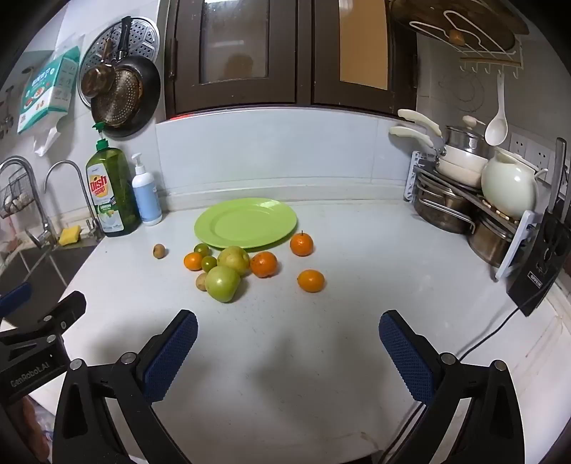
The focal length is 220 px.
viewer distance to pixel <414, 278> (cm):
34.2
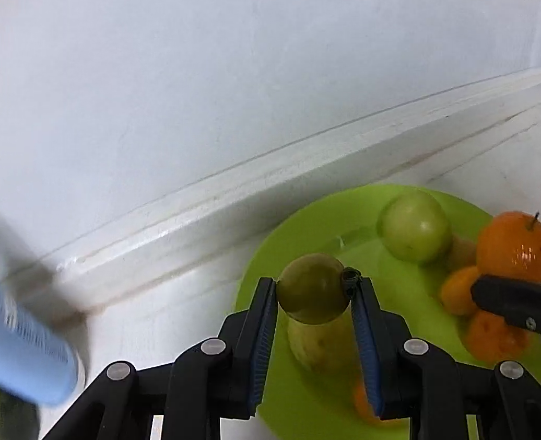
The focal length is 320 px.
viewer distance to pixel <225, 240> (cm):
26.0
